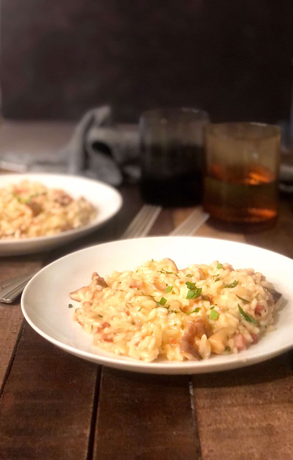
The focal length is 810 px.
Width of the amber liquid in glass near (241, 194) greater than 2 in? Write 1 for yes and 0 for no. 1
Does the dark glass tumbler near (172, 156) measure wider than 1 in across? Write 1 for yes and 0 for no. 1
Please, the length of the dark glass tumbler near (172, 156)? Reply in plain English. From one end to the other, the dark glass tumbler near (172, 156) is roughly 4.2 in.
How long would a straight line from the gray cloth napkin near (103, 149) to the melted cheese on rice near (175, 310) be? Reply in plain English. Measured point to point, the gray cloth napkin near (103, 149) and the melted cheese on rice near (175, 310) are 18.1 in apart.
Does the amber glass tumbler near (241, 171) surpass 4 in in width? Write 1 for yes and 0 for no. 0
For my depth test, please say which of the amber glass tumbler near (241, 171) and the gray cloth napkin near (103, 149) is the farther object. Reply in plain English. Between the amber glass tumbler near (241, 171) and the gray cloth napkin near (103, 149), the one lying at greater depth is the gray cloth napkin.
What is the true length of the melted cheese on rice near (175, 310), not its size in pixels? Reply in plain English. End to end, the melted cheese on rice near (175, 310) spans about 5.8 in.
